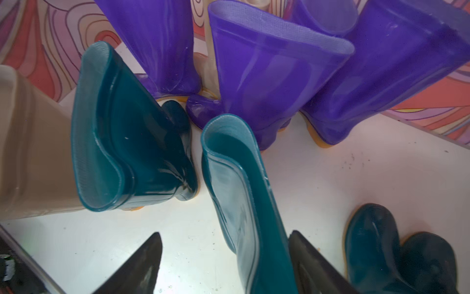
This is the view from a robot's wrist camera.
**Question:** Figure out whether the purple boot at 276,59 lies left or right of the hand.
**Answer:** right

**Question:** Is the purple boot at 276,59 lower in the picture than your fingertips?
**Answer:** No

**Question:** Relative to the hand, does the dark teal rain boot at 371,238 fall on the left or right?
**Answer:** right

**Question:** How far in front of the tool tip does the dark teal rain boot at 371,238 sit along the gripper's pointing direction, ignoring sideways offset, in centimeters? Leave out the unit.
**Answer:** 13.9

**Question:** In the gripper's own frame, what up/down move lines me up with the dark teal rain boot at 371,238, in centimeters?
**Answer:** down by 18.6

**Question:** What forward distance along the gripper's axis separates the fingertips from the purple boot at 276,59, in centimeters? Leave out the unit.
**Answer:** 16.8

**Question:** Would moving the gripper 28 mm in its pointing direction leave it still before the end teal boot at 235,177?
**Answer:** Yes

